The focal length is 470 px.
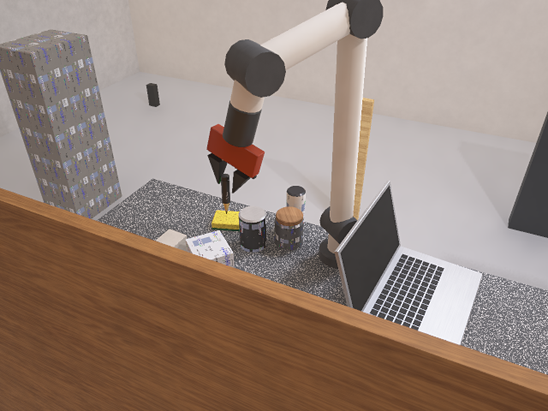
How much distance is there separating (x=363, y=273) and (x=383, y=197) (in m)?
0.207

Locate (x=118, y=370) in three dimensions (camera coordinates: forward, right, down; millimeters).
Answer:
(690, -230, 244)

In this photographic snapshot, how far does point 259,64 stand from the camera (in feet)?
2.458

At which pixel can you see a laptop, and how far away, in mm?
(403, 276), 1178 mm

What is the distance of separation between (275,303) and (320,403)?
0.141 m

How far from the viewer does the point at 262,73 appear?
760mm

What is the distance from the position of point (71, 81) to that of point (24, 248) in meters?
2.151

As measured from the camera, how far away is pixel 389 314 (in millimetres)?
1076

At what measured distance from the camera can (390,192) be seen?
1199 mm

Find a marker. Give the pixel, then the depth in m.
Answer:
(225, 191), 0.953 m

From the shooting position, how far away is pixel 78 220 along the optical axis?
1.803 ft

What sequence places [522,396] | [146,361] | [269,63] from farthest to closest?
[269,63]
[146,361]
[522,396]

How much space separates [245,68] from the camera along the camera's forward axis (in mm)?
746

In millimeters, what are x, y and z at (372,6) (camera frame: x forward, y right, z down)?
(856, 180, -366)

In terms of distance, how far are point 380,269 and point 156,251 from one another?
0.775 m

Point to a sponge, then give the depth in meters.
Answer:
(225,221), 1.348 meters

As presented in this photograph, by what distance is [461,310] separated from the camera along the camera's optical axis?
108.8 centimetres

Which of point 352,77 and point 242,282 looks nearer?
point 242,282

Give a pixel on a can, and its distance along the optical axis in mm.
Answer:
[253,229], 1221 mm

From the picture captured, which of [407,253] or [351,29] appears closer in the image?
[351,29]

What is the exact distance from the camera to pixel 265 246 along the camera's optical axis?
1.280 metres
